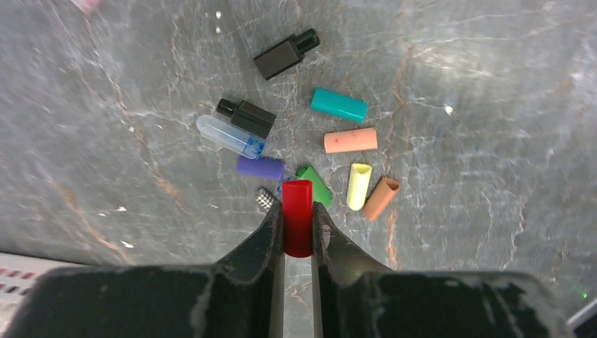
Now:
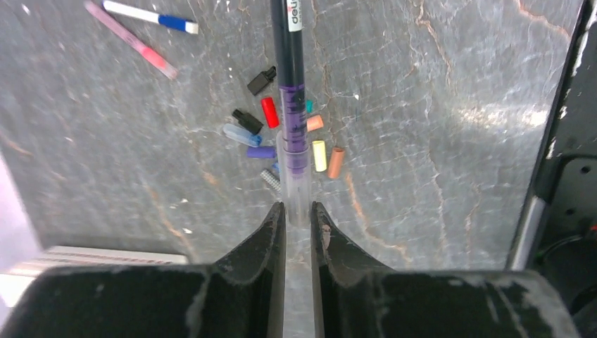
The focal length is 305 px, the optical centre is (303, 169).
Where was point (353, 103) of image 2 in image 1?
[439, 118]
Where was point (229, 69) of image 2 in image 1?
[217, 15]
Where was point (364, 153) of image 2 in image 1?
[428, 190]
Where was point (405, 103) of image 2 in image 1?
[525, 134]
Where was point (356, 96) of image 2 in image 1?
[448, 109]
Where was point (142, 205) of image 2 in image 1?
[48, 206]
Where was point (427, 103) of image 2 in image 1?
[559, 139]
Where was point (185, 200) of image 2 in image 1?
[123, 208]
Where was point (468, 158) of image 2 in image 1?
[576, 219]
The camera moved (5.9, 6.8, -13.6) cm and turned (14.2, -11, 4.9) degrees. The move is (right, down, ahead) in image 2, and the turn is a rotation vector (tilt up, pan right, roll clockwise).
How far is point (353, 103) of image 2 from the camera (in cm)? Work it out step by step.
In image 1: (439, 118)
Lens distortion: small
Corrected for the turn = (439, 118) rotated by (-14.2, 11, -4.9) degrees = (512, 178)
Parallax in x = 512 - 353 = 159 px
Pixels from centre = 512 - 303 = 209 px
Depth = (focal length * move right - pixels from centre * move ahead) / parallax = (305 * 5.9 - 209 * (-13.6)) / 159 = (1799.5 - (-2842.4)) / 159 = 4641.9 / 159 = 29.2 cm
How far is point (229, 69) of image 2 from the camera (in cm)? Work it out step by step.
In image 1: (217, 15)
Lens distortion: small
Corrected for the turn = (217, 15) rotated by (-14.2, 11, -4.9) degrees = (274, 109)
Parallax in x = 274 - 229 = 45 px
Pixels from centre = 274 - 303 = -29 px
Depth = (focal length * move right - pixels from centre * move ahead) / parallax = (305 * 5.9 - (-29) * (-13.6)) / 45 = (1799.5 - 394.4) / 45 = 1405.1 / 45 = 31.2 cm
